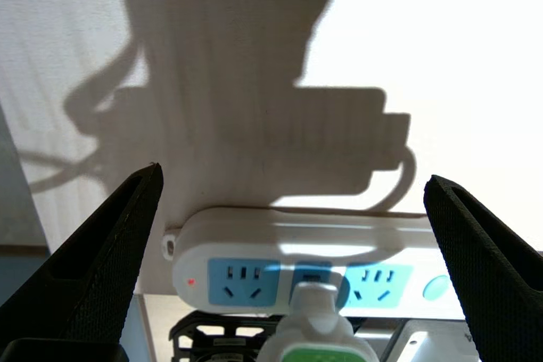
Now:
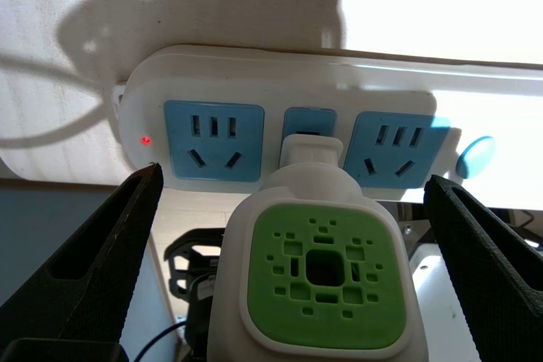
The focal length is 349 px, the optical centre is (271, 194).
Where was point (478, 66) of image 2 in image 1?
hidden
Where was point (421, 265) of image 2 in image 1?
[410, 340]
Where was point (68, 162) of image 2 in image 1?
hidden
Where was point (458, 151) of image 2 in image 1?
[423, 284]
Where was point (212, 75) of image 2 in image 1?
[244, 240]
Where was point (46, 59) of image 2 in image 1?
hidden
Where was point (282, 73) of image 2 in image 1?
[294, 237]
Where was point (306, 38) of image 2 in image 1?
[310, 201]
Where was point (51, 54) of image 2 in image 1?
hidden
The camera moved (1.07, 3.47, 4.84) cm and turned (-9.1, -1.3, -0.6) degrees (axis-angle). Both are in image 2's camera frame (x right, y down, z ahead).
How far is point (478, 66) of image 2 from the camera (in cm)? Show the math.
Match in image 1: hidden, so can't triangulate
Depth ≈ 13.7 cm
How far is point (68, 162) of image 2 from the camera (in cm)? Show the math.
Match in image 1: hidden, so can't triangulate
Depth ≈ 17.3 cm
